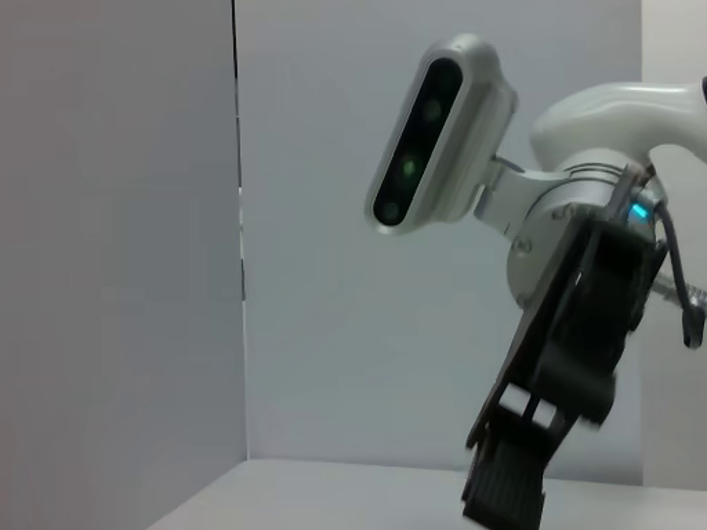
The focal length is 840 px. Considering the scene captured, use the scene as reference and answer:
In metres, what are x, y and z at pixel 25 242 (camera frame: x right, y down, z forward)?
(-0.223, -0.015, 0.577)

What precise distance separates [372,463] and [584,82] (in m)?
0.443

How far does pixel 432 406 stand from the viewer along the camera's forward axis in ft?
2.854

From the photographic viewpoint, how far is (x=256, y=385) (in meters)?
0.925

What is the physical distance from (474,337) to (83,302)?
0.395 meters

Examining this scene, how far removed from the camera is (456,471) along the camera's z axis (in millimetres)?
852

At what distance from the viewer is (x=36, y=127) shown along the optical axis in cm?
59.1

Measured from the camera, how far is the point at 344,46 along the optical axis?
0.884m

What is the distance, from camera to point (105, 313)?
66.6cm

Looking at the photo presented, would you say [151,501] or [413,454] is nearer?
[151,501]

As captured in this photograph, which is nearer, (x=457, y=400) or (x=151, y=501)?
(x=151, y=501)

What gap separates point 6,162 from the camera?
56.0 cm

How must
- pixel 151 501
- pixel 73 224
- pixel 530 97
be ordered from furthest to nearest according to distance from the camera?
1. pixel 530 97
2. pixel 151 501
3. pixel 73 224

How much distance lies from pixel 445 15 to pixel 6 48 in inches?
17.59

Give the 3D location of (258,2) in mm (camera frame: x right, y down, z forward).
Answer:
(-101, -282, 908)

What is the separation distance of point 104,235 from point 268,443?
35.1cm

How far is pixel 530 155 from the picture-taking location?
2.735 feet

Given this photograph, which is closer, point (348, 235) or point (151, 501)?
point (151, 501)

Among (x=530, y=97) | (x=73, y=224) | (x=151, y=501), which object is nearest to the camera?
(x=73, y=224)

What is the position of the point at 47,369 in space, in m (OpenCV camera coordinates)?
(-0.216, 0.074, 0.598)

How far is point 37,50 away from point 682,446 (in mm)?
941

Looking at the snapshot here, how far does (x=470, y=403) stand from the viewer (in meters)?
0.858

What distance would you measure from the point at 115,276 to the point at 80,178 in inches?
3.41
